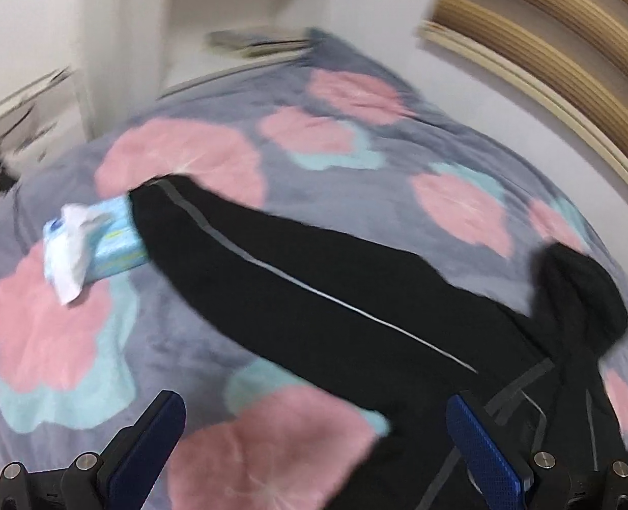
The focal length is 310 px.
**Question:** So how far away from us is the spot at (177, 95) in this picture? (Unit: m) No need to be exact.
**Answer:** 0.56 m

**Question:** Let me know whether the spot at (72, 249) is farther from the camera than 0.1 m. Return a boolean.
**Answer:** true

**Question:** So how far is the spot at (286, 406) from the spot at (177, 95)? (Unit: m) No need to be exact.
**Answer:** 0.62 m

